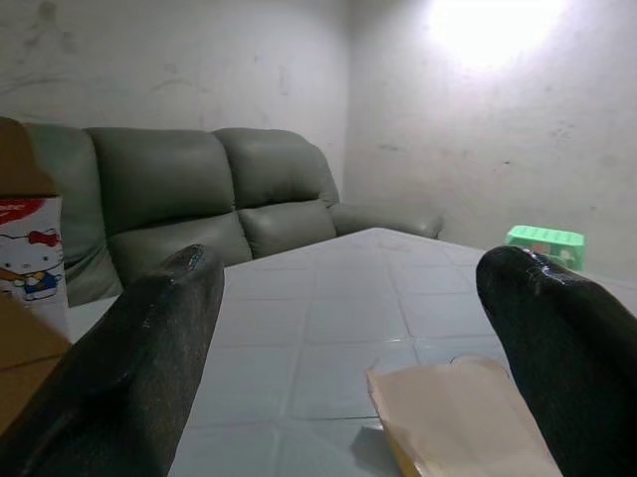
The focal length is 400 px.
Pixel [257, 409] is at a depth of 296 mm.
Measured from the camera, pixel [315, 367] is 355 mm away.
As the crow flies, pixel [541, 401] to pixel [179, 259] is 77 mm.
